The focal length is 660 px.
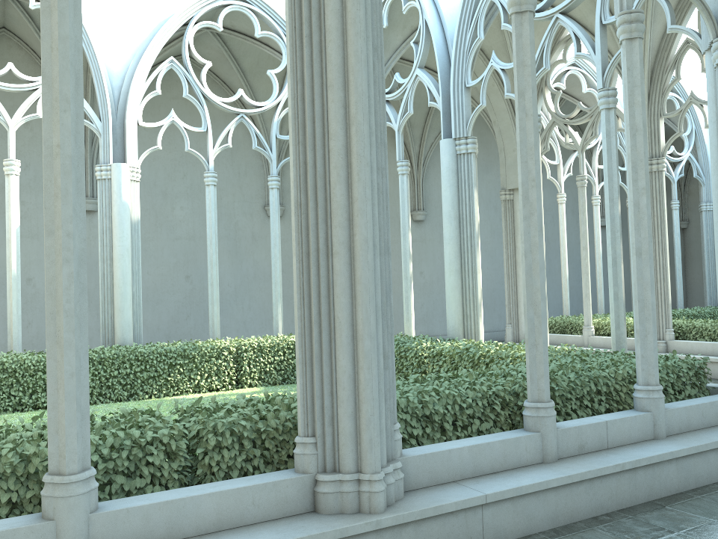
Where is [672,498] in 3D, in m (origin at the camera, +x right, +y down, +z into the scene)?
(2.45, 1.78, 5.14)

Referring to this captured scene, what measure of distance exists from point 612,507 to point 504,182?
472 inches

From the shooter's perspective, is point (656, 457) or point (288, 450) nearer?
point (288, 450)

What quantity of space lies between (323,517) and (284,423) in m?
0.93

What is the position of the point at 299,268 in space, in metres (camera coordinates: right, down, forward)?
(-0.37, 0.00, 4.16)

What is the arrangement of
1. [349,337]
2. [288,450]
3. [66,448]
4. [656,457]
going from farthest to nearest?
[656,457] → [288,450] → [349,337] → [66,448]

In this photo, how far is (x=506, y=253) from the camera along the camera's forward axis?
16.0 meters

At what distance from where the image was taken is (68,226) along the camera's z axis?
3.46 metres

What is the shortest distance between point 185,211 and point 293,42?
508 inches

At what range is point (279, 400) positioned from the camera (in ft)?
15.1

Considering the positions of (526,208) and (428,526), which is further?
(526,208)

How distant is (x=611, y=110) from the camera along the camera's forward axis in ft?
26.3

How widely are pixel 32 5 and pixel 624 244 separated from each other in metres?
20.4

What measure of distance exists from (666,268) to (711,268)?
8748mm

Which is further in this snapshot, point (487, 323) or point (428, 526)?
point (487, 323)

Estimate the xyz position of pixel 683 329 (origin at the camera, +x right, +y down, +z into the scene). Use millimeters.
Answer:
(6287, 1159, 12779)

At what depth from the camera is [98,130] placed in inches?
458

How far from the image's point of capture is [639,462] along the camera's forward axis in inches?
197

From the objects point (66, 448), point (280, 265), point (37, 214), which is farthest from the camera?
point (37, 214)

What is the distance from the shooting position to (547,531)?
4.55 meters

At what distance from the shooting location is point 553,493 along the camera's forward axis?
4.61 meters

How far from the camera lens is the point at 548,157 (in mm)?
22648

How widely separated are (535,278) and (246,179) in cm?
1321
